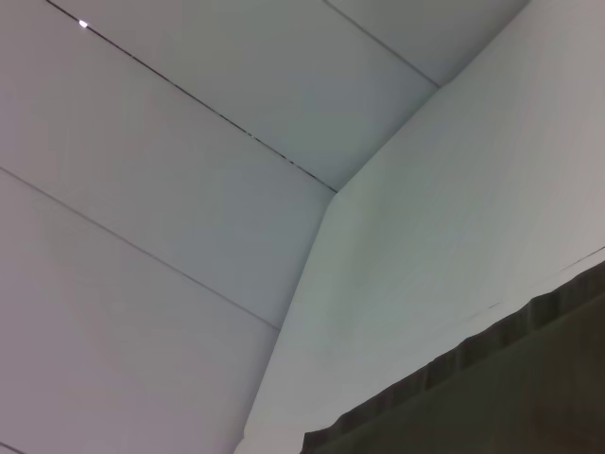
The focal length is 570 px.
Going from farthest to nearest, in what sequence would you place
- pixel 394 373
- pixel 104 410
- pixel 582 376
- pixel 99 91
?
pixel 99 91
pixel 104 410
pixel 394 373
pixel 582 376

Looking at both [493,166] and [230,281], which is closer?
[493,166]

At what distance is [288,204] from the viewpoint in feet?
4.121

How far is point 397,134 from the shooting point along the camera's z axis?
1.133 metres

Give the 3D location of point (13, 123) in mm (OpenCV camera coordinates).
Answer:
(-532, -192, 1047)

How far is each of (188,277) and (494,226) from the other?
0.638 metres

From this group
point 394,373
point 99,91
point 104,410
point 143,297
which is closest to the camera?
point 394,373

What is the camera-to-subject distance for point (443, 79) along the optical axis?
1.027 meters

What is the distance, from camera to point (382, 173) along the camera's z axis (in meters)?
1.069

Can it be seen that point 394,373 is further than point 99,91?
No

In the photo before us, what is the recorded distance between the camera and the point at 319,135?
3.975 ft

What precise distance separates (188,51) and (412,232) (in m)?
0.638

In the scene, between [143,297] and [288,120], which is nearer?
[143,297]

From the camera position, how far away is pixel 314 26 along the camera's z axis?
1029 millimetres

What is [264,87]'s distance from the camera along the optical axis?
45.71 inches

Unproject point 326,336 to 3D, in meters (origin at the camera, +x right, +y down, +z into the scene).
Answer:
(0.028, 0.158, 0.849)

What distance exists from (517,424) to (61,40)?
1107 mm

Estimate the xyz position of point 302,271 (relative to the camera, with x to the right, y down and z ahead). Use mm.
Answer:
(-12, 89, 1195)

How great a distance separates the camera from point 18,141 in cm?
103.6

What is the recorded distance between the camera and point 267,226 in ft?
3.952

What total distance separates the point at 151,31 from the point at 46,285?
53.2 cm

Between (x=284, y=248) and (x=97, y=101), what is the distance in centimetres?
47.0

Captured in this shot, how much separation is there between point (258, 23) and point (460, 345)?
75.5cm
